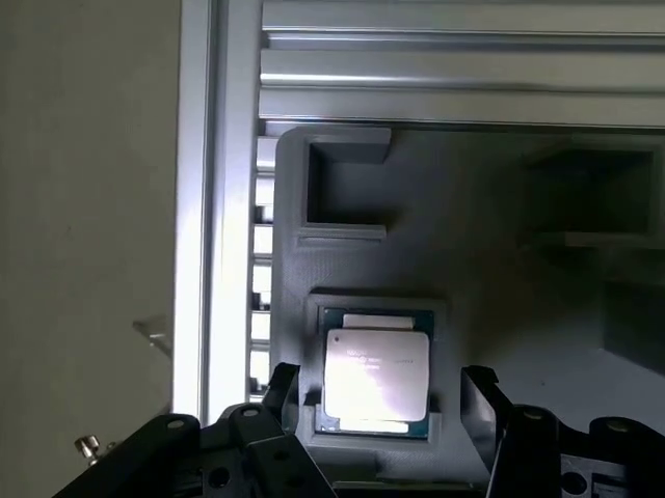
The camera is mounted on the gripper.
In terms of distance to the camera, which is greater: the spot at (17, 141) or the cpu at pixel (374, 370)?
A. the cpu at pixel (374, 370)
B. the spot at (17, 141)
B
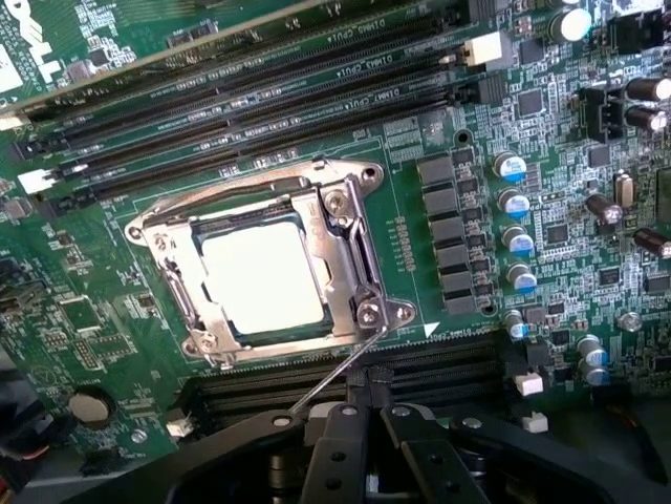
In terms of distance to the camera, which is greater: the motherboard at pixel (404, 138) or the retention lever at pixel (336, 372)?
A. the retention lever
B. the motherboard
A
